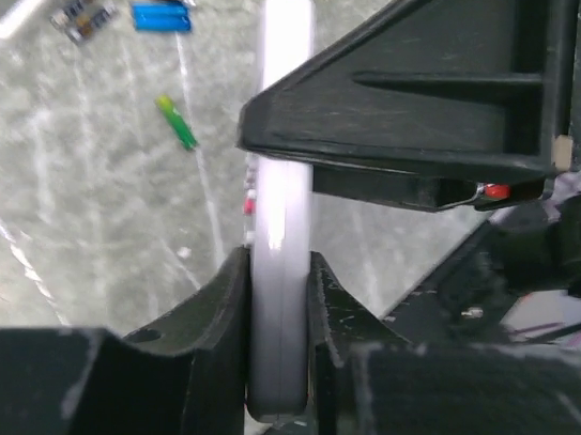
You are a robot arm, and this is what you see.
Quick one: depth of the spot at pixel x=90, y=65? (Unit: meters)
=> 0.302 meters.
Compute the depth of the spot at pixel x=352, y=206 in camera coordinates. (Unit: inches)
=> 14.5 inches.
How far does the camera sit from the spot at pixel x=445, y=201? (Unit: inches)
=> 6.6 inches.
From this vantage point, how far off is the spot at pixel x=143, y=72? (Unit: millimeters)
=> 317 millimeters.
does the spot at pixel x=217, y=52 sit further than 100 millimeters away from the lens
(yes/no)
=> Yes.
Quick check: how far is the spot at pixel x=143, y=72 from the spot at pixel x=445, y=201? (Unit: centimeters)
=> 25.2 centimeters.
